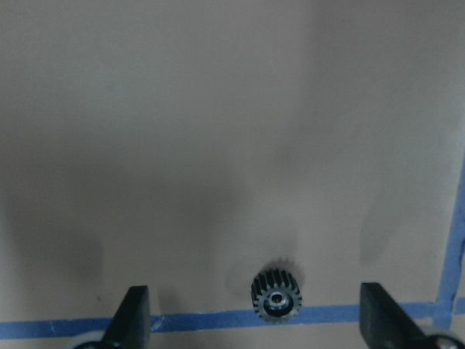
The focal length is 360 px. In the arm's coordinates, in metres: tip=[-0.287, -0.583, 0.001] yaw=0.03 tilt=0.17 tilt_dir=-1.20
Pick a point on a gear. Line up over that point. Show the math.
Gear: pixel (277, 298)
Where the gripper would land: (252, 293)
Offset right in the picture: about 0.011 m
Offset up in the picture: about -0.004 m
Picture right, in the arm's axes = (cos(yaw), sin(yaw)) = (cos(0.03), sin(0.03)) = (1.000, 0.030)
Picture up, in the arm's axes = (-sin(yaw), cos(yaw)) = (-0.030, 1.000)
Move = offset right * picture right + offset up * picture up = 0.011 * (1.000, 0.030) + (-0.004) * (-0.030, 1.000) = (0.011, -0.004) m
Target = tip + move = (-0.287, -0.583) + (0.011, -0.004) = (-0.276, -0.587) m
Length of the move = sqrt(0.011^2 + (-0.004)^2) = 0.012 m
Lined up before moving (within 0.02 m)? 0.012 < 0.02, so yes
